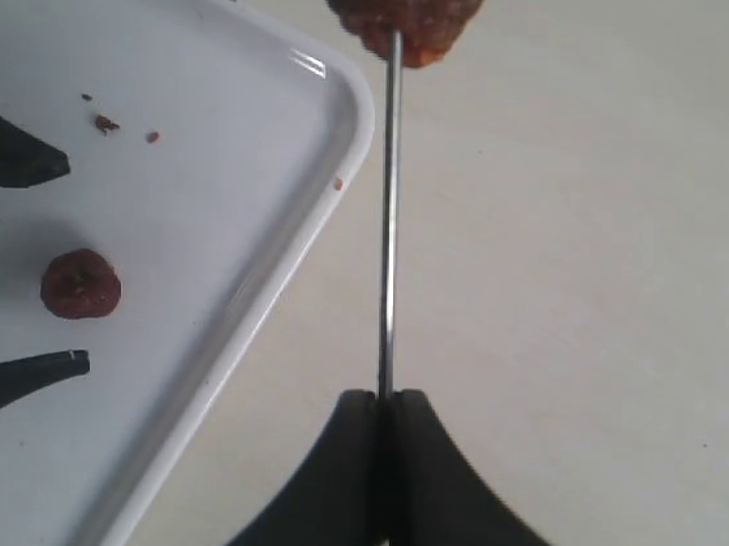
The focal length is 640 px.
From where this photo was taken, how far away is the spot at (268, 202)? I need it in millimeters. The spot at (268, 202) sits about 229 mm away.
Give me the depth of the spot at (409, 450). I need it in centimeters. The depth is 9.3 cm.
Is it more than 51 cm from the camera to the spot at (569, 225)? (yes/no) No
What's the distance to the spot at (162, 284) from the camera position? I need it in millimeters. 229 mm.
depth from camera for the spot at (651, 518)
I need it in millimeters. It's about 199 mm away.
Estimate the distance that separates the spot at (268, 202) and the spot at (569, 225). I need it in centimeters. I get 10.5 cm.
